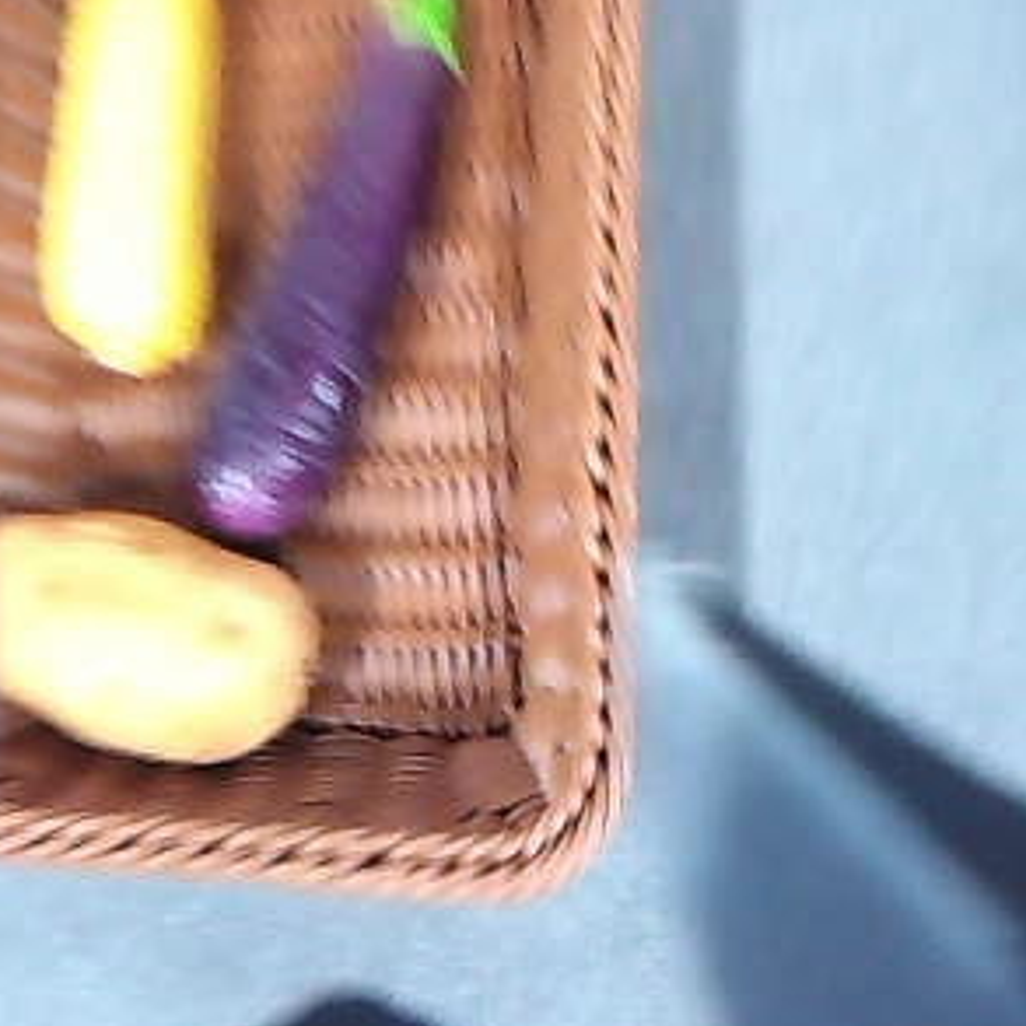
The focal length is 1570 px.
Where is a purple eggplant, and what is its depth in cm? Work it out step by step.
Location: (299, 362)
Opposite edges: (289, 235), (402, 272)
Span in pixels = √((402 - 289)² + (272 - 235)²) = 119 px
Real span ≈ 3.2 cm
Distance = focal length · real span / span in pixels = 1570 · 3.2 / 119 = 42.2 cm
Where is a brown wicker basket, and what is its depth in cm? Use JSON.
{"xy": [456, 765], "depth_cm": 9.3}
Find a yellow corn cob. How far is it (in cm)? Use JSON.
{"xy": [138, 99], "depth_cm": 43.5}
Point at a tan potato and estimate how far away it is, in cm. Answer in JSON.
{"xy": [89, 600], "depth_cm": 38.6}
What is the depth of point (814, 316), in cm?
43.0
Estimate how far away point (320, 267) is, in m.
0.41
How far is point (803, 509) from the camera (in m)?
0.42
